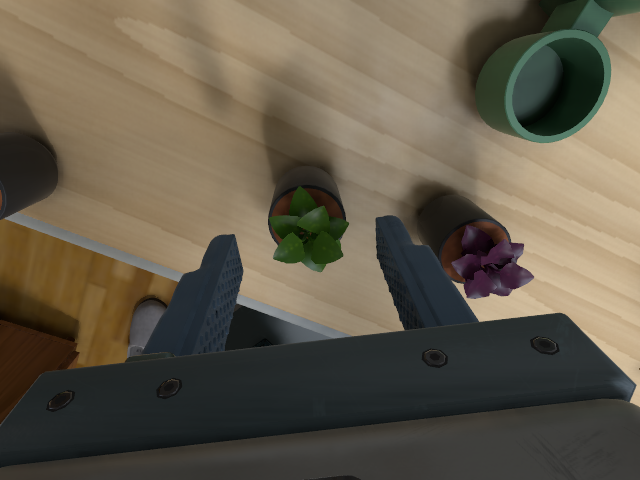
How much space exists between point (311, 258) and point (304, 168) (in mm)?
64

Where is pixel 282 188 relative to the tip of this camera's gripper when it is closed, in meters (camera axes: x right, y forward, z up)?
(-0.013, 0.021, 0.028)

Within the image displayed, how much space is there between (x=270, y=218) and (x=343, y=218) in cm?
3.9

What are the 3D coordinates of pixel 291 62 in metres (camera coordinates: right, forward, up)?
(-0.015, 0.195, 0.094)

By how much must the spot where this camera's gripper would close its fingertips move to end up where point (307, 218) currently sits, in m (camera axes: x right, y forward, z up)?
(0.000, -0.004, 0.012)

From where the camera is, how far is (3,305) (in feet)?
3.788

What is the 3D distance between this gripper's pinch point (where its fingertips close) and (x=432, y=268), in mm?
62

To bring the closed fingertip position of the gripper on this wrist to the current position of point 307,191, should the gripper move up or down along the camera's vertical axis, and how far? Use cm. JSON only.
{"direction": "up", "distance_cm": 2.6}

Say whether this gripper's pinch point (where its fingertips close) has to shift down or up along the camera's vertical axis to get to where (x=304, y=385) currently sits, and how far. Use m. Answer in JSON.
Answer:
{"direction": "down", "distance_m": 0.024}

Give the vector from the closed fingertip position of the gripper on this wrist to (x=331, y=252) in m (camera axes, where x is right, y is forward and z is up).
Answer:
(0.011, -0.001, -0.003)

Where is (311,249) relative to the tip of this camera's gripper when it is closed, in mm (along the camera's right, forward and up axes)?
(2, 7, -2)

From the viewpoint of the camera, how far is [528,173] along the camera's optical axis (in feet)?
0.742

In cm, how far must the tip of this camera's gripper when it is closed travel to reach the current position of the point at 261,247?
8.2

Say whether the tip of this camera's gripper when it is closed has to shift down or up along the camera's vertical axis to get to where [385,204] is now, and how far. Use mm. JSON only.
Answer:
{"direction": "up", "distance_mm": 24}

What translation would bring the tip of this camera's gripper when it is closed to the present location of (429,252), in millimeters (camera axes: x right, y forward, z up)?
(43, -37, -2)

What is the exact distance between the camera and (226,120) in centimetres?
20.6

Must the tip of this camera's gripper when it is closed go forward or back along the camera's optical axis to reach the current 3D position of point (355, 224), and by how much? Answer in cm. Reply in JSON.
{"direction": "forward", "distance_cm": 7.2}

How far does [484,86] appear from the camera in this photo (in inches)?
7.21

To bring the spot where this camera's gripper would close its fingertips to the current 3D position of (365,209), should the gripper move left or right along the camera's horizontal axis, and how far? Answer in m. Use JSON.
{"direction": "right", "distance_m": 0.034}

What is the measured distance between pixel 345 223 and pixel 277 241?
0.127ft
